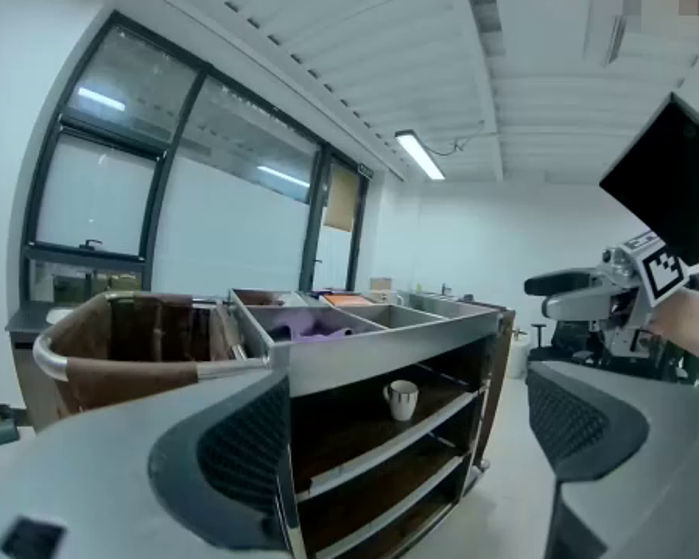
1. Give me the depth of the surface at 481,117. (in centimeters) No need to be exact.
approx. 190cm
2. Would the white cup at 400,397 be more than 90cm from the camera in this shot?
no
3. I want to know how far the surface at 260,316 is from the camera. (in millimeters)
approx. 527mm
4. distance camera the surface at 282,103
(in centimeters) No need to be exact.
approx. 207cm
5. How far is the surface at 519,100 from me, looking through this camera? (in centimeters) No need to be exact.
approx. 145cm
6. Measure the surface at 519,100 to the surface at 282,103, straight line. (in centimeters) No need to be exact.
approx. 237cm
